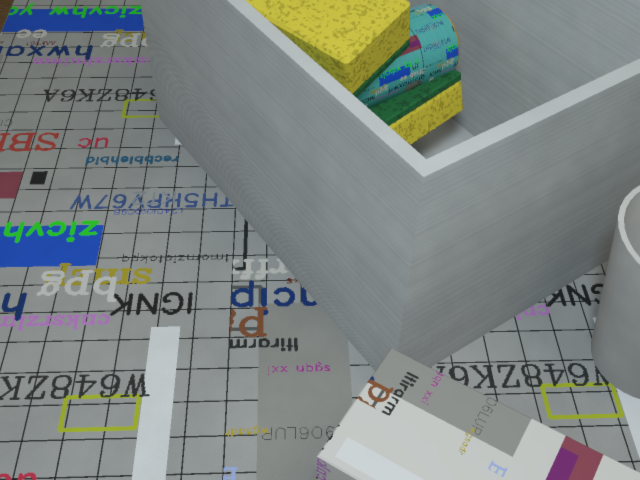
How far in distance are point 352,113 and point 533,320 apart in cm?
20.9

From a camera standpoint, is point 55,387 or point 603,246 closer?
point 55,387

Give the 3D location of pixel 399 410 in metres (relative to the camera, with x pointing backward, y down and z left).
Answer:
(-0.384, 0.081, -0.038)

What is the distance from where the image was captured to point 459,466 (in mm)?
365

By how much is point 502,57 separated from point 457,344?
209 millimetres

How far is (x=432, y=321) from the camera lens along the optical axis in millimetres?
444

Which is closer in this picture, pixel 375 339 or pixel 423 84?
pixel 375 339

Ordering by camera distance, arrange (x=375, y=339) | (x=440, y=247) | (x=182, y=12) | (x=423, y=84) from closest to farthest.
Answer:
(x=440, y=247) → (x=375, y=339) → (x=182, y=12) → (x=423, y=84)

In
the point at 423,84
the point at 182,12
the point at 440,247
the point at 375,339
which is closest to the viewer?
the point at 440,247

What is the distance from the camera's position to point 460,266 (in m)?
0.421

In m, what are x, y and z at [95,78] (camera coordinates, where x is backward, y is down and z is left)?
(-0.673, -0.134, 0.187)

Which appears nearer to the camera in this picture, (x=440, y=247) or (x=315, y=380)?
(x=440, y=247)

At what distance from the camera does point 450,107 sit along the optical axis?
55.5 centimetres

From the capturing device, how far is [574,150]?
413mm

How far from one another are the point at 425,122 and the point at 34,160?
0.291 meters

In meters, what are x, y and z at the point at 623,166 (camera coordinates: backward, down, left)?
(-0.461, -0.042, -0.173)

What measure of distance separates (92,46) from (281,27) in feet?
0.917

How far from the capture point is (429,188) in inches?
14.00

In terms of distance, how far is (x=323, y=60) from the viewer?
1.585 ft

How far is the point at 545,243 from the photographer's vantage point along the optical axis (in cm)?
46.6

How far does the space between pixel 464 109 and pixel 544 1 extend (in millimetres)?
128

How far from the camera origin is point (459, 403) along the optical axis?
1.271ft

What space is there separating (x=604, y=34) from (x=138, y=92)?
36.6 cm
